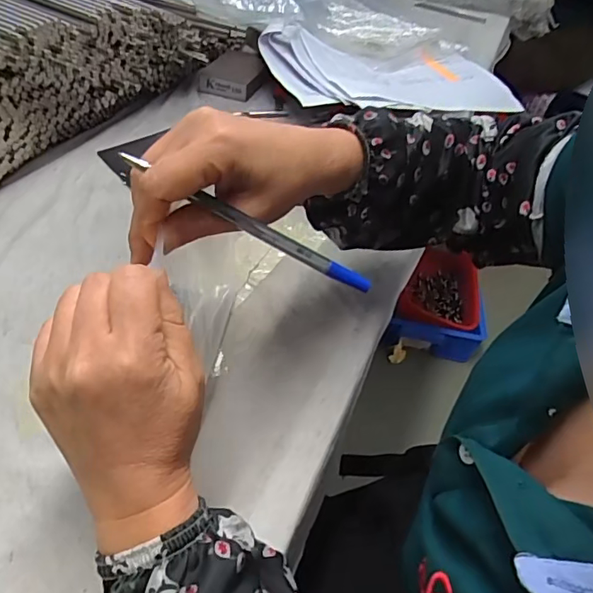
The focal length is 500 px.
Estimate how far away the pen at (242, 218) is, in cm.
25.7
